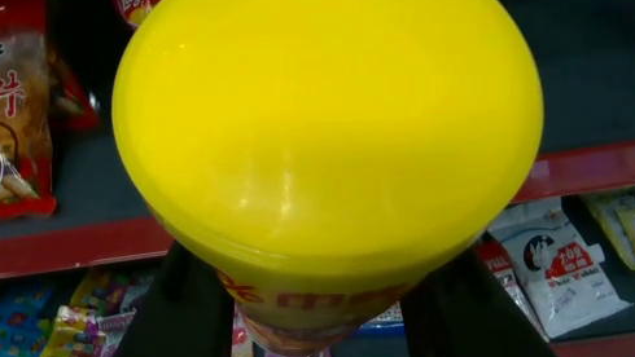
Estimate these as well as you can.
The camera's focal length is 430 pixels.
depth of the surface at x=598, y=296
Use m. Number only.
0.689
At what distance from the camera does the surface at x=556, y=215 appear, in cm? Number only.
76.8
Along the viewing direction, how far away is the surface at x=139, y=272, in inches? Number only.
32.0
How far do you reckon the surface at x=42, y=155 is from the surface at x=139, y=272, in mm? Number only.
457
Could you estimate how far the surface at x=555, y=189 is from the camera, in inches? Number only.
14.9
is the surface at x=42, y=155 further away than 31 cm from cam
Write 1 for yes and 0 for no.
1
